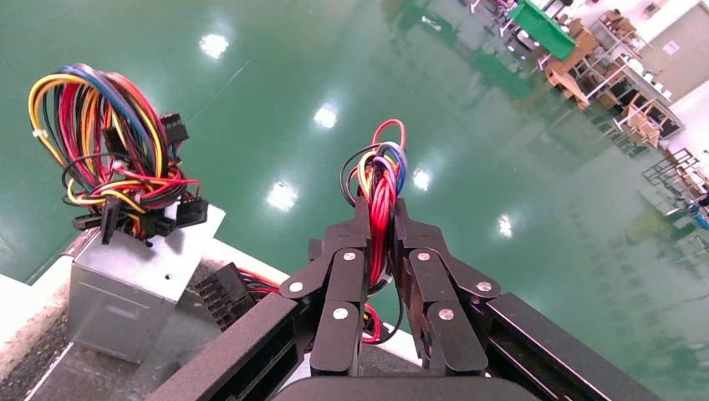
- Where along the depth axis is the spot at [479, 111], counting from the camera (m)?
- Roughly 3.478 meters from the viewpoint.
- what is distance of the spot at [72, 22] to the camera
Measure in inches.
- The spot at [72, 22] sits about 65.2 inches away.
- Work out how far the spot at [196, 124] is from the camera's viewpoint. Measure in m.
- Roughly 1.709 meters.
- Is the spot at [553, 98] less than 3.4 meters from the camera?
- no
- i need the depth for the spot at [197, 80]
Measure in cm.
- That's 185.9 centimeters.
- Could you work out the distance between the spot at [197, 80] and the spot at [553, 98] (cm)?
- The distance is about 478.0 centimeters.
